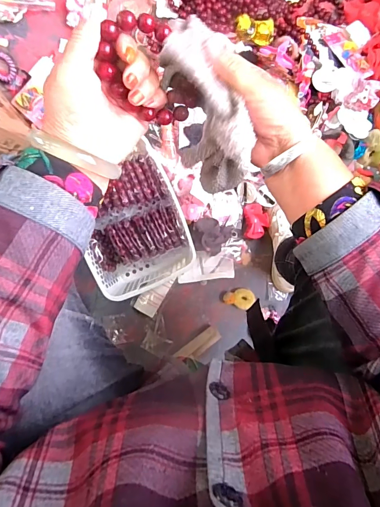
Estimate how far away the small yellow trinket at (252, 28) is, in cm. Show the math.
Opposite edges: (235, 30), (275, 30)
Real size ≈ 8.8 cm
Size in pixels = 275 − 235 = 40 px
Focal length ≈ 340 px
Distance from the camera = focal length × real size / size in pixels = 340 × 8.8 / 40 = 74.8 cm
